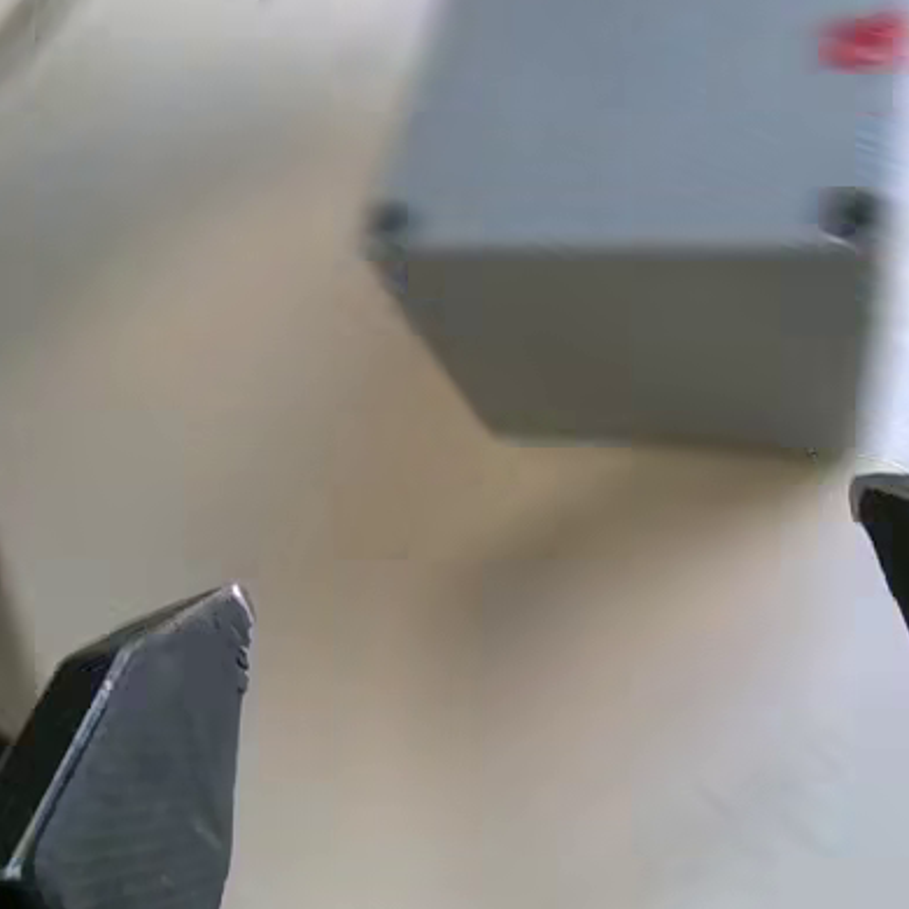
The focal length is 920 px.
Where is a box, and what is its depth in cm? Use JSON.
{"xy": [670, 222], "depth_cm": 12.7}
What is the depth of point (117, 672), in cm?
7.7
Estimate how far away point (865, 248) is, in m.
0.119
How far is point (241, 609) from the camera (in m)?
0.107
